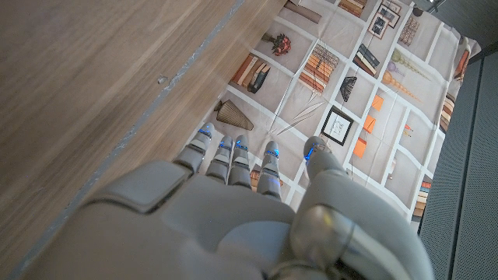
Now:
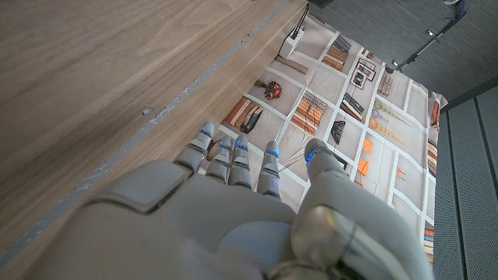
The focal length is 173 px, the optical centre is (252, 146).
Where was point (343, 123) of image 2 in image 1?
[354, 79]
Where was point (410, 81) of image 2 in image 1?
[441, 25]
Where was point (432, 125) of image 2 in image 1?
[455, 77]
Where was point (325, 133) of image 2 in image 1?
[334, 90]
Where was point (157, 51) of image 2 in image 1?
[165, 24]
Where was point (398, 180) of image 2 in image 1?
[403, 137]
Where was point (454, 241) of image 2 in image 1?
[455, 193]
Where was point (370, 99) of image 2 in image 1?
[388, 50]
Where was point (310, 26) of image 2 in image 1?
out of view
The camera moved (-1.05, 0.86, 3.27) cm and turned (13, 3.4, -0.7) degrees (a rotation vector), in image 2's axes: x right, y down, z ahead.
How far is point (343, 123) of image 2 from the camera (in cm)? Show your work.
Match in image 1: (354, 79)
Lens distortion: small, but non-square pixels can throw off triangulation
Depth ≈ 70.8 cm
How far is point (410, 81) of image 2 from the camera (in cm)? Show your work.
Match in image 1: (441, 25)
Lens distortion: small, but non-square pixels can throw off triangulation
Depth ≈ 93.3 cm
